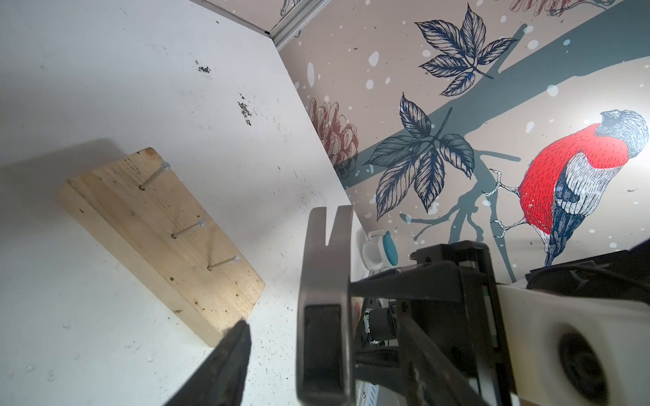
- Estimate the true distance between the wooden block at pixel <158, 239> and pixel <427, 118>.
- 0.653 m.
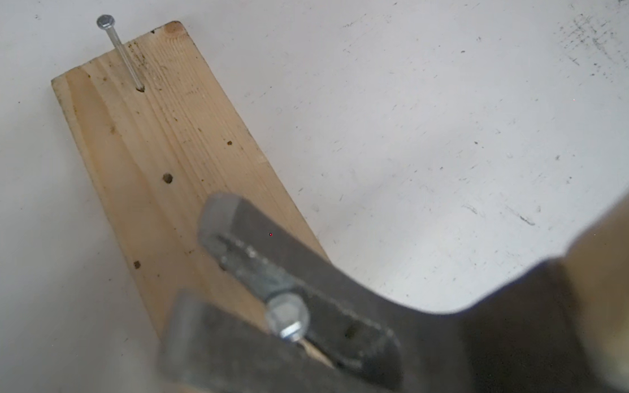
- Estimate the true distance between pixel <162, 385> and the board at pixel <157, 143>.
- 0.112 m.
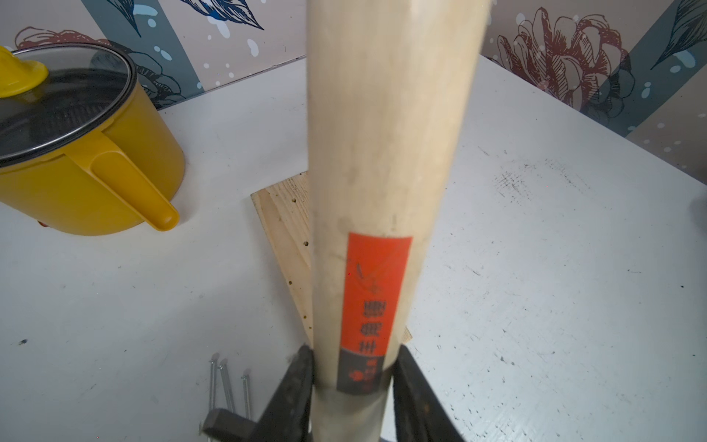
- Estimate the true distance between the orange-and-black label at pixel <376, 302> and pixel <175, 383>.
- 0.256 m.
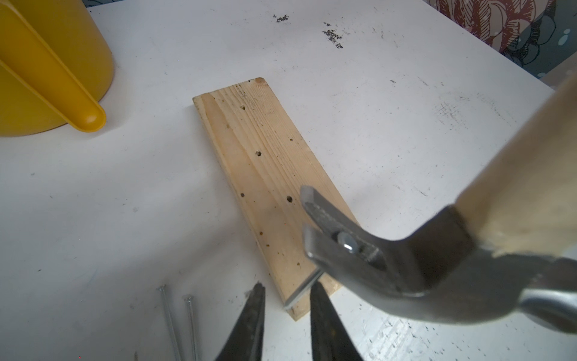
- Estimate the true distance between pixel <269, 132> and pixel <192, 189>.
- 0.093 m.
